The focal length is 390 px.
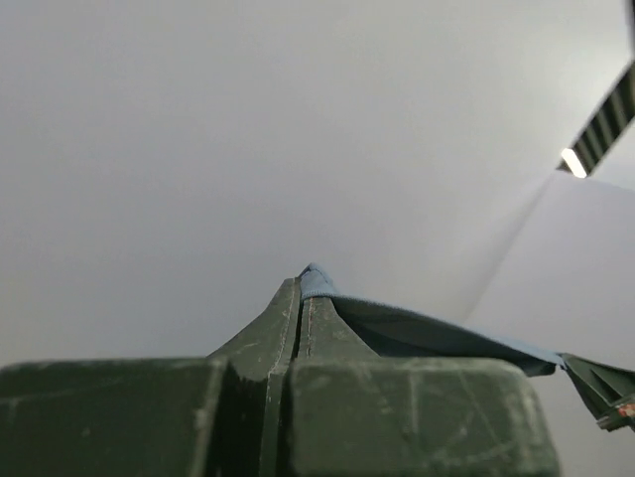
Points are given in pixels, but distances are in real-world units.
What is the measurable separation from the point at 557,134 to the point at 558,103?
0.076 m

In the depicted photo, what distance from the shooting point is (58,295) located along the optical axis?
0.368m

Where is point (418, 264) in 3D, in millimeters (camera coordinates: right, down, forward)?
(177, 37, 702)

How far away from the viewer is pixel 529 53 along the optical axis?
608mm

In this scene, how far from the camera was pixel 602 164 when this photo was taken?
2.849ft

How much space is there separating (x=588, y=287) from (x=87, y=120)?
0.918 metres

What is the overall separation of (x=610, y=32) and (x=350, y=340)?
93.3 cm

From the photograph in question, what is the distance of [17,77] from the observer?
0.273 meters

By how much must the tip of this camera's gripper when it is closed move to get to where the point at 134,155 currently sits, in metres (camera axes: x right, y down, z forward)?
(-0.160, -0.095, 0.195)

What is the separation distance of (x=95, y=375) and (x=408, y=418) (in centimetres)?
2.6

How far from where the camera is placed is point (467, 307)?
0.908 metres

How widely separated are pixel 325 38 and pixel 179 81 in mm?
155

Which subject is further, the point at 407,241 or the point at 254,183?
the point at 407,241

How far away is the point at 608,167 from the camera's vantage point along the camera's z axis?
86.0 centimetres

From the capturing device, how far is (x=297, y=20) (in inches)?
14.37

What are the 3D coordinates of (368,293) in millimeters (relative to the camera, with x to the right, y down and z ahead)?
(81, 83, 653)

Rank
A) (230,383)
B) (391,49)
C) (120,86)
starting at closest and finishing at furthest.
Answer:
(230,383) < (120,86) < (391,49)

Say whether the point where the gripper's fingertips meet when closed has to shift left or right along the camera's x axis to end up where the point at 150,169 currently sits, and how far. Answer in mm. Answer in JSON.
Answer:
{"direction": "left", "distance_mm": 152}

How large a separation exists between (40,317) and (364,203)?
396 mm

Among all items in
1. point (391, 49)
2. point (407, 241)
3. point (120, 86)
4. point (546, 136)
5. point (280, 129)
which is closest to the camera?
point (120, 86)

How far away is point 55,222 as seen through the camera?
0.336 meters

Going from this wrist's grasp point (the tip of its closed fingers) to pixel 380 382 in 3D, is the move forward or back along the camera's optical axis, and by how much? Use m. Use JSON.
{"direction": "back", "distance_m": 0.117}

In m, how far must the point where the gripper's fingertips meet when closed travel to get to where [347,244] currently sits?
0.420

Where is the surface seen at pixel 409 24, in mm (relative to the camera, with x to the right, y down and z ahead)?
(102, -252, 442)

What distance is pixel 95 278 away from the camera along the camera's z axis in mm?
382

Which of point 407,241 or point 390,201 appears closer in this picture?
point 390,201

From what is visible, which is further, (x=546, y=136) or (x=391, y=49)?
(x=546, y=136)
